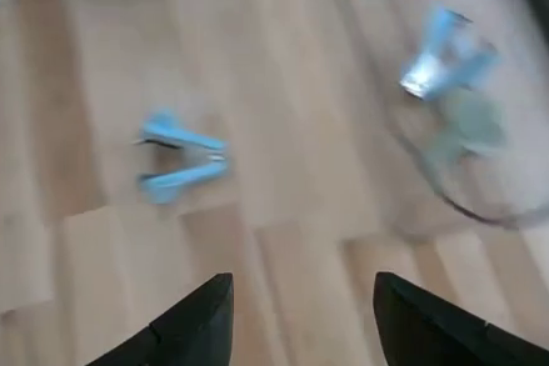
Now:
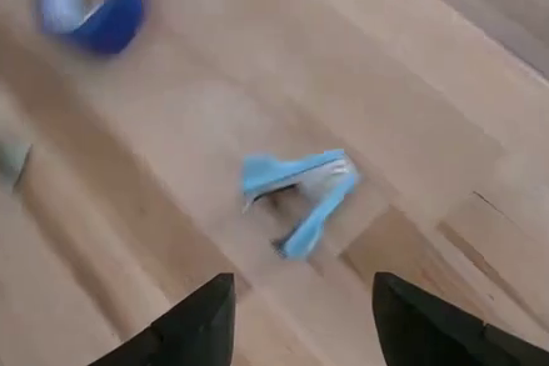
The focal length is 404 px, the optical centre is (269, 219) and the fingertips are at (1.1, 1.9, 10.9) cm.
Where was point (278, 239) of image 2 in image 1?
[145, 174]
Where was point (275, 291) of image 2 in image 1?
[121, 215]
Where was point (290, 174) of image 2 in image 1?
[182, 139]
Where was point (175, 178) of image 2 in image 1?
[101, 94]
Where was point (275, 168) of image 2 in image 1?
[175, 129]
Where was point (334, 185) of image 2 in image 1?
[206, 165]
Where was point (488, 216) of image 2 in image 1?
[290, 241]
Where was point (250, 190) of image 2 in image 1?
[148, 133]
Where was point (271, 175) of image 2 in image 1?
[169, 132]
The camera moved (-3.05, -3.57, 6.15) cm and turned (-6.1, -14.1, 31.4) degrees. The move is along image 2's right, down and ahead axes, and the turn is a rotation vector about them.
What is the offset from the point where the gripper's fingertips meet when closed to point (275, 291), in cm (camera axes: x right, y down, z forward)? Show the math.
Same point in image 1: (121, 215)
Lens distortion: small
With the camera's turn undone = (121, 215) rotated by (6.1, 14.1, -31.4) degrees = (229, 223)
Shift in y = 223 - 291 = -68 px
Pixels from centre = 223 - 219 = 4 px
Depth = (focal length * move down - pixels from centre * move ahead) / shift = (404 * (-3.57) - 4 * 6.15) / (-68) = (-1442.28 - 24.6) / (-68) = -1466.88 / (-68) = 21.6 cm
Right of the camera = (x - centre x) * depth / focal length = (275 - 269) * 21.6 / 404 = 0.3 cm
Down from the camera = (y - centre y) * depth / focal length = (291 - 219) * 21.6 / 404 = 3.8 cm
From the fingertips = (right, down, depth) - fingertips = (0.3, 3.8, 21.6) - (1.1, 1.9, 10.9) = (-0.8, 1.9, 10.7) cm
Is that point where the fingertips would close? no
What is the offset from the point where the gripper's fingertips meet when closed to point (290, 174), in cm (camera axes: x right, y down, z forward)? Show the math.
Same point in image 1: (182, 139)
Lens distortion: small
With the camera's turn undone = (182, 139) rotated by (6.1, 14.1, -31.4) degrees = (237, 129)
Shift in x = 237 - 290 = -53 px
Pixels from centre = 237 - 269 = -32 px
Depth = (focal length * move right - pixels from centre * move ahead) / shift = (404 * (-3.05) - (-32) * 6.15) / (-53) = (-1232.2 - (-196.8)) / (-53) = -1035.4 / (-53) = 19.5 cm
Right of the camera = (x - centre x) * depth / focal length = (290 - 269) * 19.5 / 404 = 1.0 cm
Down from the camera = (y - centre y) * depth / focal length = (174 - 219) * 19.5 / 404 = -2.2 cm
From the fingertips = (right, down, depth) - fingertips = (1.0, -2.2, 19.5) - (1.1, 1.9, 10.9) = (-0.1, -4.1, 8.6) cm
Is that point where the fingertips would close? no
